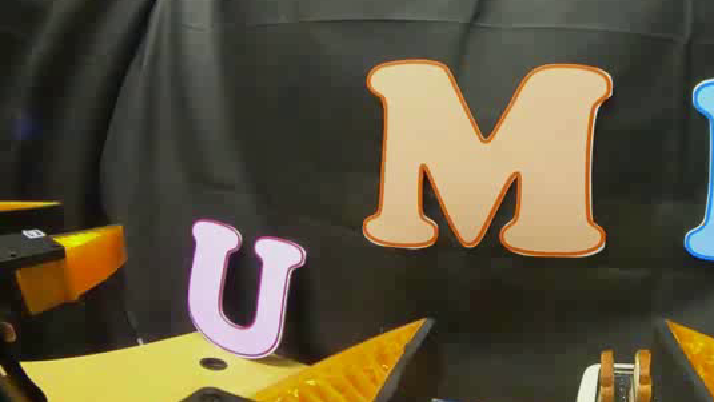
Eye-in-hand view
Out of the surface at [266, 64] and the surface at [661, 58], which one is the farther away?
The surface at [266, 64].

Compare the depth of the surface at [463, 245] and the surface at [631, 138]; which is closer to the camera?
The surface at [631, 138].

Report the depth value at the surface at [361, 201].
About 76.7 cm.

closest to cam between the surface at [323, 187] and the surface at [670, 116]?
The surface at [670, 116].

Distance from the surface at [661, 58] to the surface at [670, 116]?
About 11.0 cm.

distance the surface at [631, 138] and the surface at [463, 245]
About 32.8 cm.

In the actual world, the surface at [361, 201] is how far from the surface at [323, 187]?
About 8.7 cm.

